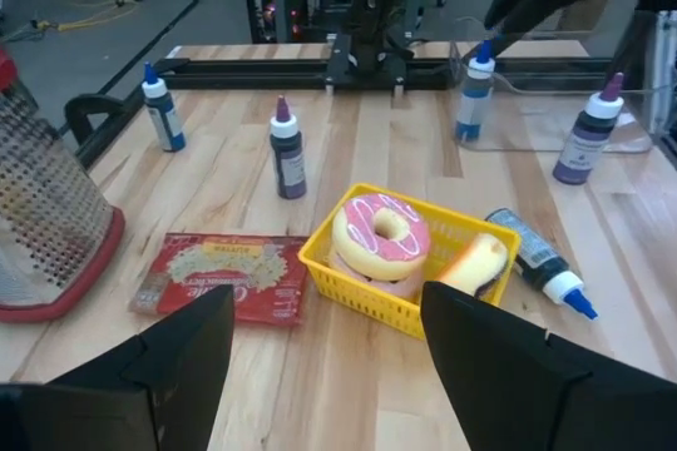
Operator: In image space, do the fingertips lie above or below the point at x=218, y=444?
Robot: above
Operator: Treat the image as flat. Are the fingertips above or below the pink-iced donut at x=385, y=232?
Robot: below
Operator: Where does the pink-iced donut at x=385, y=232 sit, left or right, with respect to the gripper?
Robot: right
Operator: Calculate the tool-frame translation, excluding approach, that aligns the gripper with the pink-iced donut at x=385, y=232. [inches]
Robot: right 2.6 in, then down 2.6 in
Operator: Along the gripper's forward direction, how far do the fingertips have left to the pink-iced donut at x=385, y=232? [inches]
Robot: approx. 9.2 in
